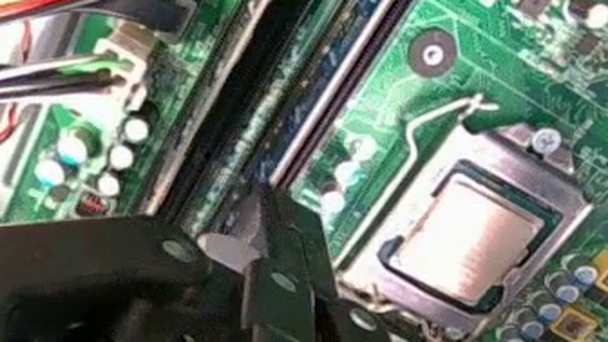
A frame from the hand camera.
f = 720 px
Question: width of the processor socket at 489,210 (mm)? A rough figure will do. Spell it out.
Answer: sixty millimetres

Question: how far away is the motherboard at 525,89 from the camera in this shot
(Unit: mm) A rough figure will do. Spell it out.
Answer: one hundred eighty-three millimetres

